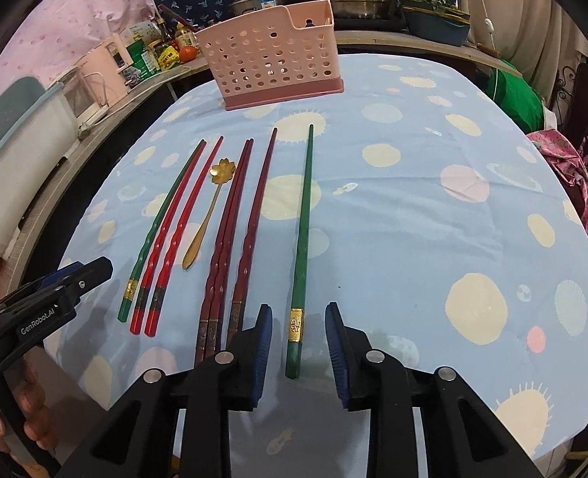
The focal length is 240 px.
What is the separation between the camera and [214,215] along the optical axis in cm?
20.1

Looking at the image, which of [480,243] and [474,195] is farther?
[474,195]

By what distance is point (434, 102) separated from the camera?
0.812 feet

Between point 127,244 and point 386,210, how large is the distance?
0.820 ft

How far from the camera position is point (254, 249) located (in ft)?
0.562

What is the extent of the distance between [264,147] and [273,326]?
0.185 metres

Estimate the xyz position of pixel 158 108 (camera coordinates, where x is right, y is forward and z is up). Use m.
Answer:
(-0.423, 0.589, 0.415)

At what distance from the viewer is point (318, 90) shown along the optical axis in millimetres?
294

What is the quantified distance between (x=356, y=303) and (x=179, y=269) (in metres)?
0.135

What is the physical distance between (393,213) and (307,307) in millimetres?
90

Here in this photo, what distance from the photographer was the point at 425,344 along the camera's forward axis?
111 millimetres

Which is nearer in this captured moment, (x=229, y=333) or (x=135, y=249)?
(x=229, y=333)

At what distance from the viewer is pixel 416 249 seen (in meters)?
0.144

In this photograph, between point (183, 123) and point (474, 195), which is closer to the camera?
point (474, 195)

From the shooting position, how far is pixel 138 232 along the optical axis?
216 millimetres

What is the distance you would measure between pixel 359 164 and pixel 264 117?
0.522ft

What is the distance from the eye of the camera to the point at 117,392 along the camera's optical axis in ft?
0.406

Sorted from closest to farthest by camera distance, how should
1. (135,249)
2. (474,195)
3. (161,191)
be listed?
(474,195) < (135,249) < (161,191)

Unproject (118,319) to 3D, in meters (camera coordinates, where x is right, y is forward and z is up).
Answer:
(-0.155, 0.162, -0.068)

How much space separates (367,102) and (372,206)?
0.179 m

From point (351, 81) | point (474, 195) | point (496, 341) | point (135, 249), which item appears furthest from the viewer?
point (351, 81)

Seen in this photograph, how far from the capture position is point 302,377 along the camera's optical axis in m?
0.116

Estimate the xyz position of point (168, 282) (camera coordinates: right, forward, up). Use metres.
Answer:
(-0.100, 0.171, -0.034)
